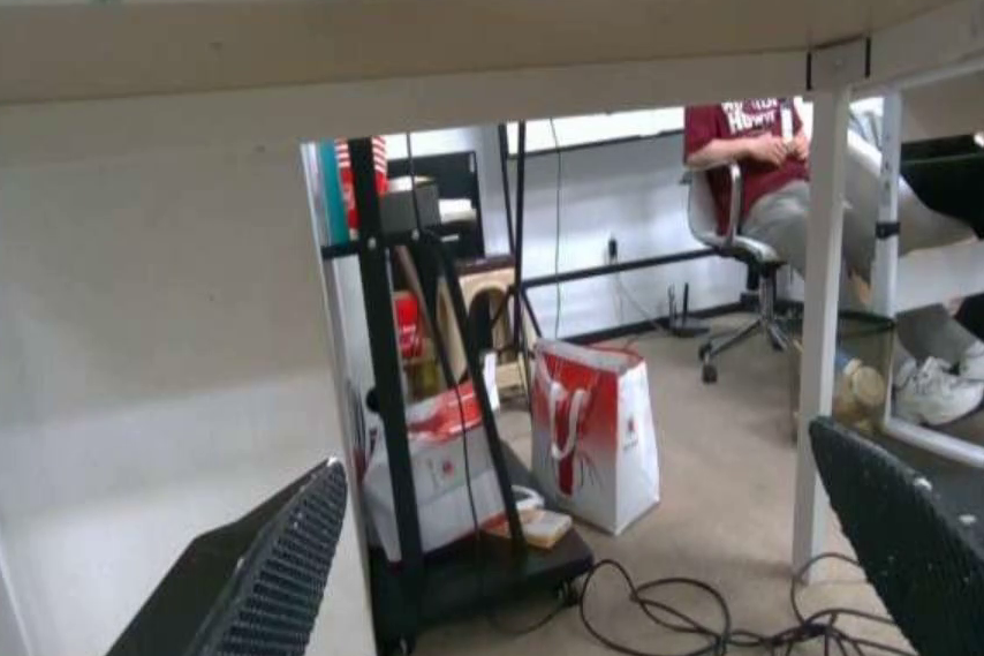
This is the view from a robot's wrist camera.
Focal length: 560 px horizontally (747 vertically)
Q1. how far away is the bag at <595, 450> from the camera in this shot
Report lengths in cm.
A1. approx. 128.8 centimetres

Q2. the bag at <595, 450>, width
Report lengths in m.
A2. approx. 0.305 metres

